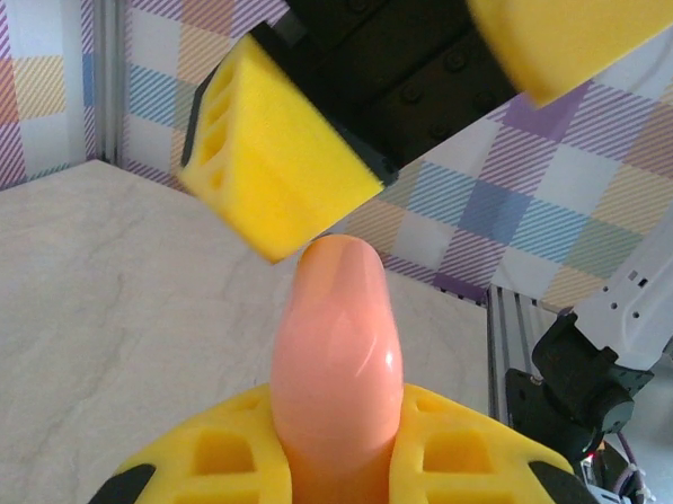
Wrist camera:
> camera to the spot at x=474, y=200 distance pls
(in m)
0.701m.
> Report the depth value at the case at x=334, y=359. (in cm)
6.1cm.
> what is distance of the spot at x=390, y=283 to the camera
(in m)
0.672m.
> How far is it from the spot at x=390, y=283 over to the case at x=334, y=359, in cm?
61.7cm.
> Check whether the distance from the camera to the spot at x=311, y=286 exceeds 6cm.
Yes.
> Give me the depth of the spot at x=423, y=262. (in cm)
76.8cm.
